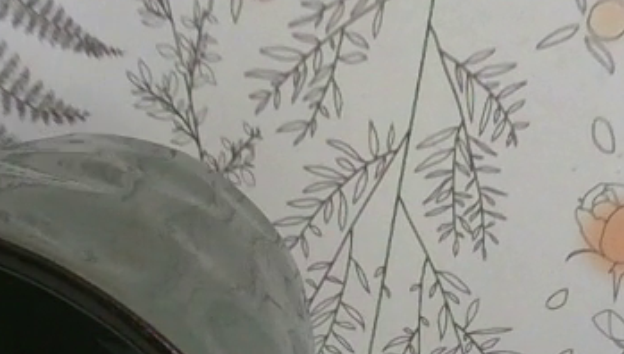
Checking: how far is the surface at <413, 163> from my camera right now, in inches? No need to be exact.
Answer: It's 7 inches away.
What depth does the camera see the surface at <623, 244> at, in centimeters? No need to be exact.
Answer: 18 centimeters.
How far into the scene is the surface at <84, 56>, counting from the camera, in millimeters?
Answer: Around 191 millimeters.
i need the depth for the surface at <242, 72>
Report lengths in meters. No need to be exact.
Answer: About 0.19 meters.
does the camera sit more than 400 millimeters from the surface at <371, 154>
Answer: no
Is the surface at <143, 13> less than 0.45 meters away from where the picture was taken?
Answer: yes
